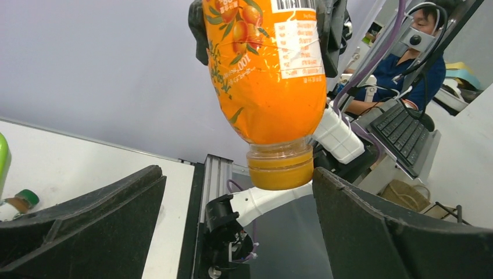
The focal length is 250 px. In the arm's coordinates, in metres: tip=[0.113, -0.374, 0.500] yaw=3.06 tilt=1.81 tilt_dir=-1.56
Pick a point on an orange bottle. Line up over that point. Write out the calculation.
Orange bottle: at (267, 75)
Going straight down, the gripper lands at: (236, 171)
Gap right in the image ≈ -0.005 m (measured parallel to the ground, though from here the point appears right of the landing spot)
Gap up in the image ≈ 0.005 m
Image right, in the arm's axes = (cos(yaw), sin(yaw)) = (cos(3.06), sin(3.06)) = (-0.997, 0.082)
Image up, in the arm's axes = (-sin(yaw), cos(yaw)) = (-0.082, -0.997)
Move = gap right * image right + gap up * image up = -0.005 * (-0.997, 0.082) + 0.005 * (-0.082, -0.997) = (0.005, -0.005) m
Target = tip + move = (0.113, -0.374) + (0.005, -0.005) = (0.118, -0.379) m
Length of the move = sqrt(0.005^2 + (-0.005)^2) = 0.007 m
Lined up before moving (within 0.02 m)? 0.007 < 0.02, so yes
